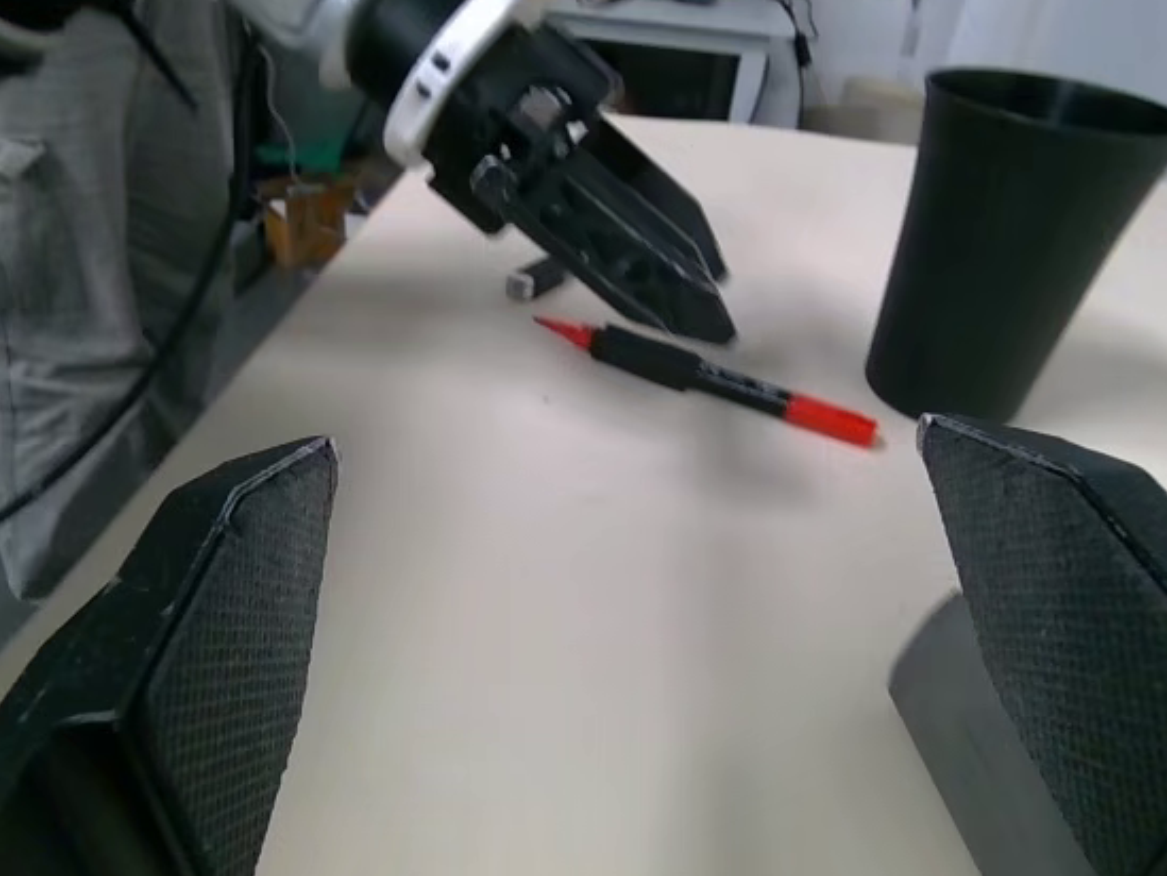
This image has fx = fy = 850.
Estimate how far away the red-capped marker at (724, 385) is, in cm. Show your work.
True size ~ 14.7 cm
Edge pixels: (536, 319), (877, 439)
Apparent size = sqrt((877 - 536)**2 + (439 - 319)**2) = 361 px
Depth = focal length * true size / apparent size = 850 * 14.7 / 361 = 34.6 cm
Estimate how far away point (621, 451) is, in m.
0.30
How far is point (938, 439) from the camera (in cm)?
9.7
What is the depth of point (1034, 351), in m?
0.31
